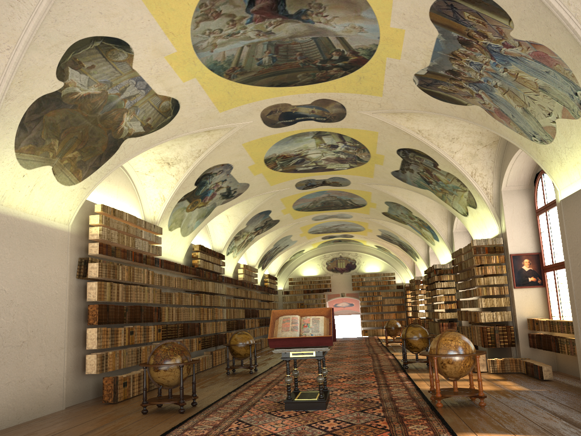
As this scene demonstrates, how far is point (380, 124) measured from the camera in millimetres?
14552

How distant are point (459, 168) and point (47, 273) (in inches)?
450

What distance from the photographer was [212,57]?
1071cm

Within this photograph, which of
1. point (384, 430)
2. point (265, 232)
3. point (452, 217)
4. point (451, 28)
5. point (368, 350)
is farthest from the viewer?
point (265, 232)

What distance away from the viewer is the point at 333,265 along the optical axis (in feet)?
134

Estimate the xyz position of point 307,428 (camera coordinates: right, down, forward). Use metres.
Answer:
(0.28, 3.26, 8.18)

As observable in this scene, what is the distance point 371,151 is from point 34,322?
11.5 metres

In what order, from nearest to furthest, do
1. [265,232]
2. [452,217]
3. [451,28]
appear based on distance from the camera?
[451,28], [452,217], [265,232]

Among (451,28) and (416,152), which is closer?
(451,28)

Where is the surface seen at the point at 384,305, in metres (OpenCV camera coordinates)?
(7.46, 6.16, 39.94)

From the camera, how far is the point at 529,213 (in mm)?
14805

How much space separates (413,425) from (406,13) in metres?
7.10

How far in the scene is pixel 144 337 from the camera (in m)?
14.4

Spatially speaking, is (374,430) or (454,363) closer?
(374,430)

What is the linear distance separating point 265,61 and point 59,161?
16.3ft

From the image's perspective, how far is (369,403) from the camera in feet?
33.4

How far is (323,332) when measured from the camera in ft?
31.9

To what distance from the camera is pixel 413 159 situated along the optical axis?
16.5 meters

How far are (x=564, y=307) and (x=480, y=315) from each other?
2.18 m

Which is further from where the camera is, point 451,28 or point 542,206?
point 542,206

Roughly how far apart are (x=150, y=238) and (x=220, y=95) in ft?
17.4

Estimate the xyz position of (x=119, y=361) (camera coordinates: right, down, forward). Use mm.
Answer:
(-4365, 3399, 12836)

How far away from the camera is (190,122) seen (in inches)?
516
